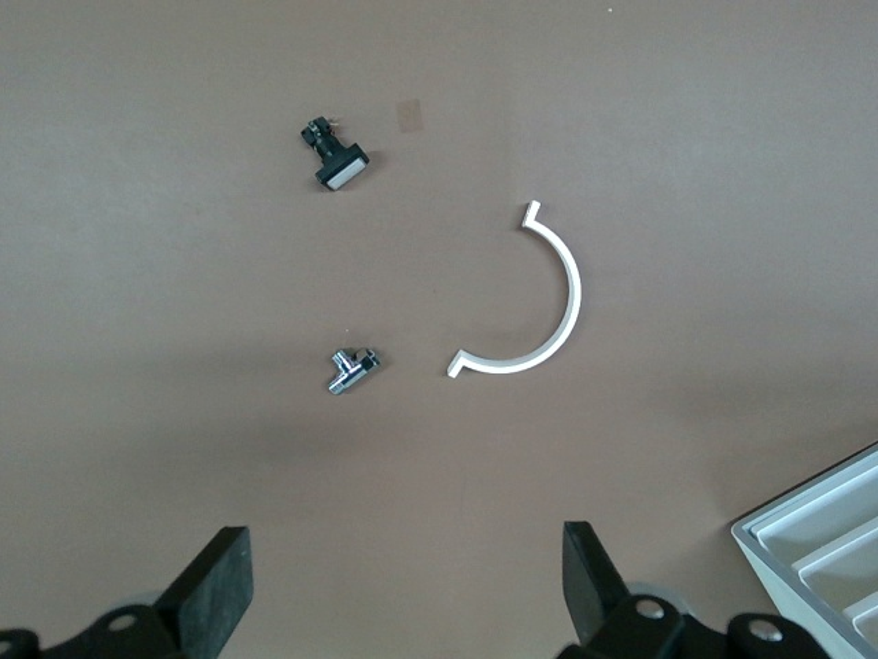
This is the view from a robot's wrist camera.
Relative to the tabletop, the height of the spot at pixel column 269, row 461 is 0.0 cm.
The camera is 54.8 cm above the tabletop.
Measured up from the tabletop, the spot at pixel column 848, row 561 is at 9.7 cm.
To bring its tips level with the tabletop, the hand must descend 39.7 cm.
